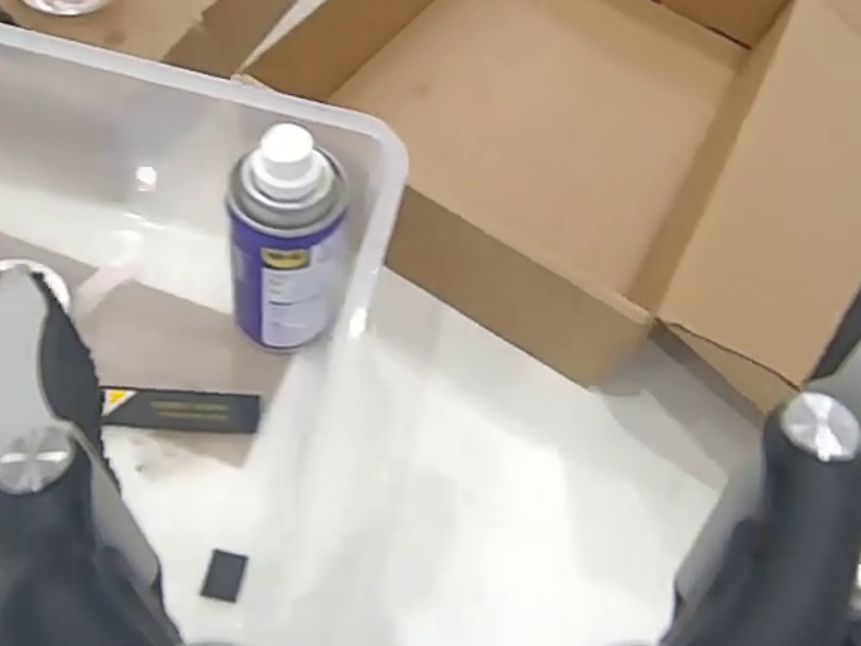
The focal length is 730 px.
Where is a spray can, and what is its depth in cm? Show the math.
Pixel: (285, 194)
Edge pixels: (231, 237), (343, 237)
Size in the image = 343 - 231 = 112 px
Physical size ≈ 4.0 cm
Distance from the camera = focal length · physical size / size in the image = 730 · 4.0 / 112 = 26.1 cm
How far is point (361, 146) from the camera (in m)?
0.28
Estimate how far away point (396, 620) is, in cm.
27.2
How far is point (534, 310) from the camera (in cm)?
32.1
